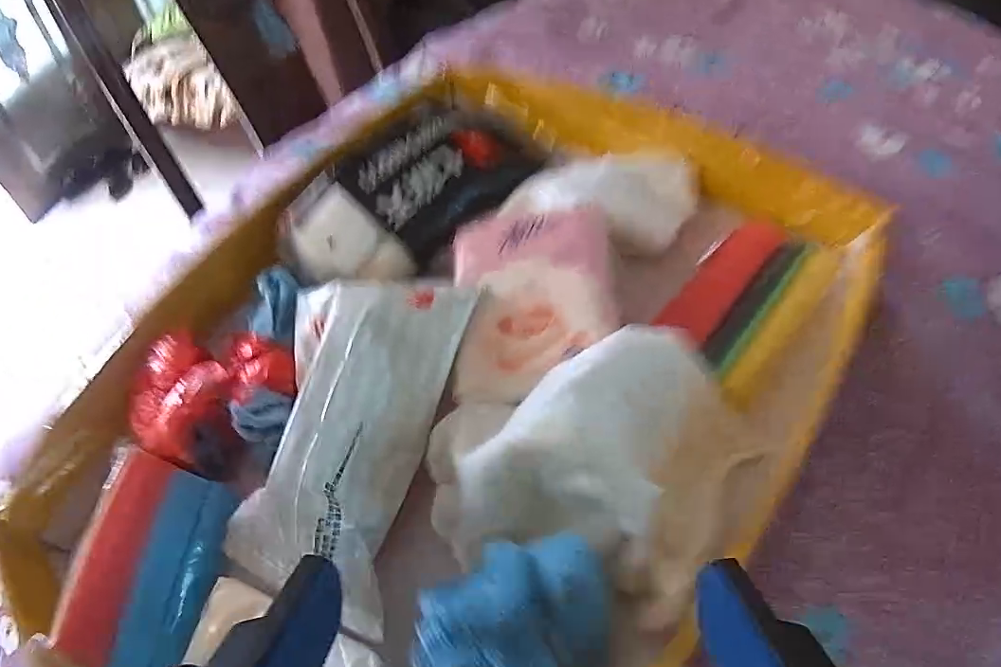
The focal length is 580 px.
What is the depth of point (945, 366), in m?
0.187
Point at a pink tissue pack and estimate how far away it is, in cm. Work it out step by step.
Position in the image: (539, 269)
Endpoints: (476, 312), (614, 298)
Size in the image = √((614 − 476)² + (312 − 298)²) = 139 px
True size ≈ 4.6 cm
Distance = focal length × true size ÷ size in the image = 580 × 4.6 ÷ 139 = 19.2 cm
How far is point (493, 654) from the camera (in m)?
0.121
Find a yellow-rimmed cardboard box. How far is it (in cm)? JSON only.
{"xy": [766, 184], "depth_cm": 21.0}
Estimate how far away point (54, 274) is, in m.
1.715
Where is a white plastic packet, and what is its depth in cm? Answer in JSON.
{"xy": [646, 192], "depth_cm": 21.5}
